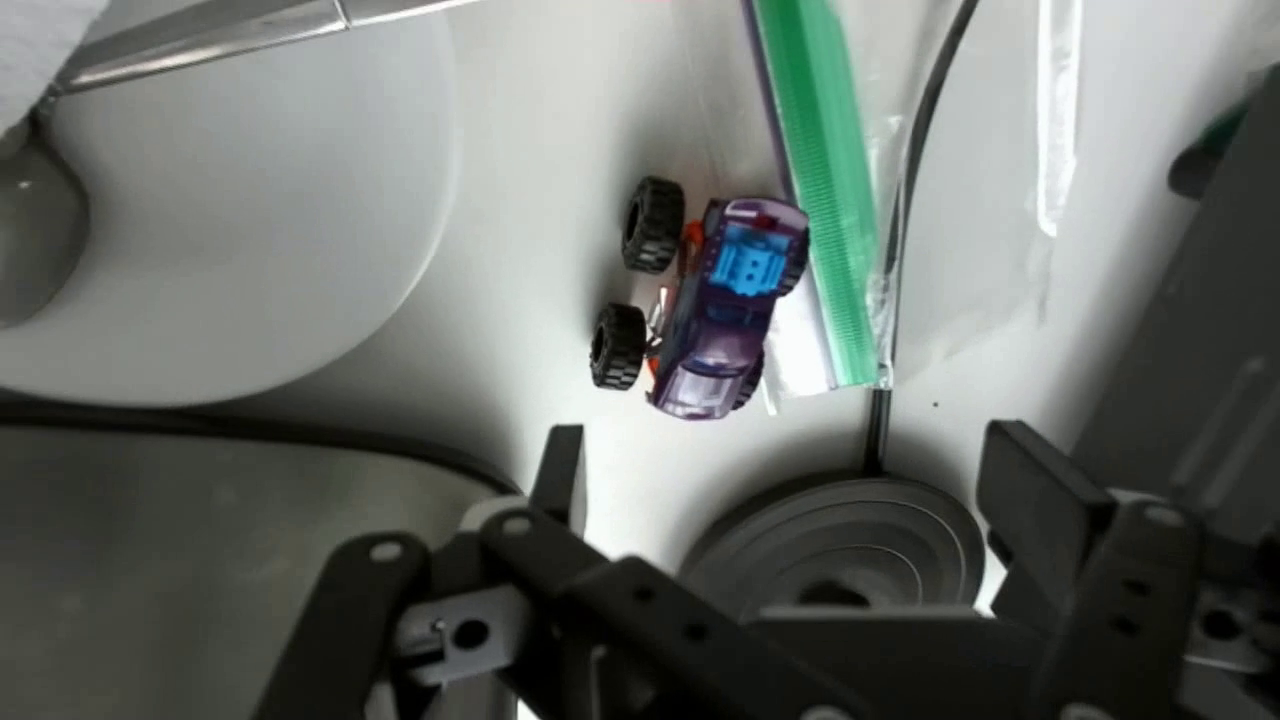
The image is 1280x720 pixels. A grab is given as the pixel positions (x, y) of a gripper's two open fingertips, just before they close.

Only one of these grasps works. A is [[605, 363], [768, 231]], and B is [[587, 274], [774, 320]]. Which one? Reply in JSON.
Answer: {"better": "B", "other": "too_narrow"}

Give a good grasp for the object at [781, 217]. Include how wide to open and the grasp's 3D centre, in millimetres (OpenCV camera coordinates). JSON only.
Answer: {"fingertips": [[552, 253], [812, 305]], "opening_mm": 83, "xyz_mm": [13, -24, 214]}

